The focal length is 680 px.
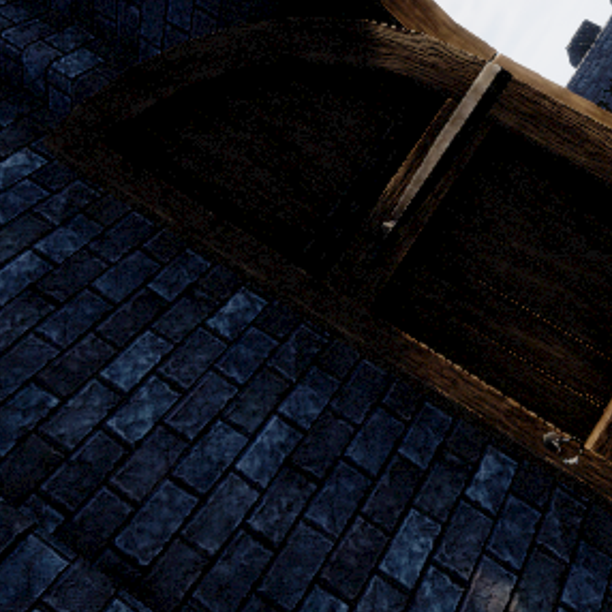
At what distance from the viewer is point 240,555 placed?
2.71 metres

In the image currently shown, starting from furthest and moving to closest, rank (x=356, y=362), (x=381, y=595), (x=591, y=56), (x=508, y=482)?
(x=591, y=56), (x=356, y=362), (x=508, y=482), (x=381, y=595)

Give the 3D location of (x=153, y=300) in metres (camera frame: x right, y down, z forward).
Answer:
(-0.77, -0.01, 3.44)

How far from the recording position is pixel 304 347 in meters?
3.49

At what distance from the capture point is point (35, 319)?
10.5ft

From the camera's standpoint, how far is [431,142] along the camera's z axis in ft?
9.67

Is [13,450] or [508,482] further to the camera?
[508,482]

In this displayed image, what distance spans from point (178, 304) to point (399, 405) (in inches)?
48.0

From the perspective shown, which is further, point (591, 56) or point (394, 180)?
point (591, 56)

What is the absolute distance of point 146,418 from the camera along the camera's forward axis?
3.00 m

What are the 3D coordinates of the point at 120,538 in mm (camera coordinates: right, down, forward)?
(-735, 926, 2630)

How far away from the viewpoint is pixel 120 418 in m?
2.97

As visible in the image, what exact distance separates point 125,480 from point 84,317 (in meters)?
0.87

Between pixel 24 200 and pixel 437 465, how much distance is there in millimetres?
2536

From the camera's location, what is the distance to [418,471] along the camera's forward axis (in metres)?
3.18

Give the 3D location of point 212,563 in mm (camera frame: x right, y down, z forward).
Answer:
(-375, 1037, 2657)

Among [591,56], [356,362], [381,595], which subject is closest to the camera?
[381,595]

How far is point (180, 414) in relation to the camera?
10.0 feet

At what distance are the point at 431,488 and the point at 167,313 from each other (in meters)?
1.53

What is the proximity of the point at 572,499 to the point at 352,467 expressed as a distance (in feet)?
3.67

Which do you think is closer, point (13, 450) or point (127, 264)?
point (13, 450)

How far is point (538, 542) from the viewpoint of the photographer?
10.2 ft

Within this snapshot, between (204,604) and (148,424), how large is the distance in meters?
0.82
